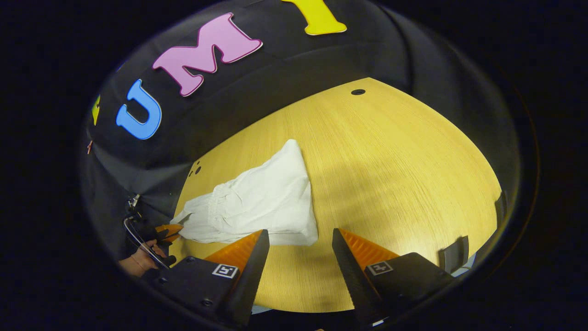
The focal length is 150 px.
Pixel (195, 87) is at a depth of 37.4 cm.
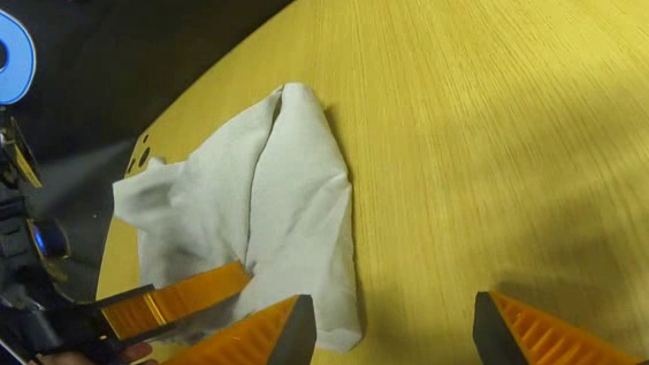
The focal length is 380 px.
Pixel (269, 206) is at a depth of 31.1 cm.
